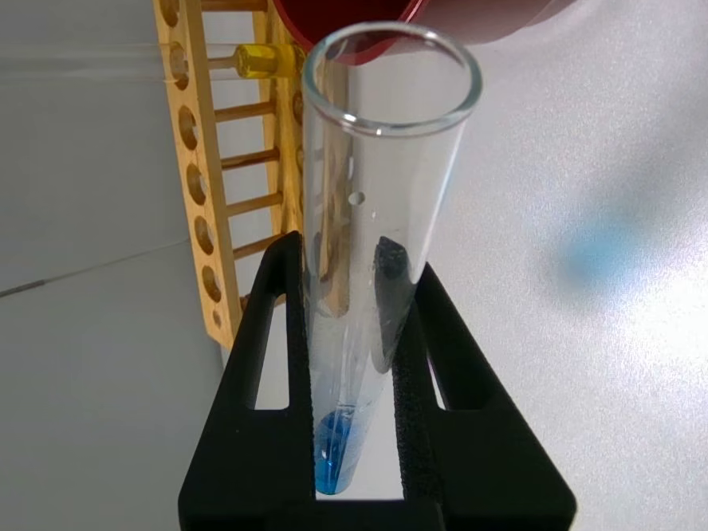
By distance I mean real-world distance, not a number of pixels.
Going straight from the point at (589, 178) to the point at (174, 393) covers 0.49 m.
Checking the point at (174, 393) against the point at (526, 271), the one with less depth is the point at (526, 271).
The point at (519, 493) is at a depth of 0.07 m.
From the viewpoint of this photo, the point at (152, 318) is 0.51 m away.
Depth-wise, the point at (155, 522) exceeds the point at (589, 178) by 0.38 m.
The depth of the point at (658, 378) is 0.21 m.
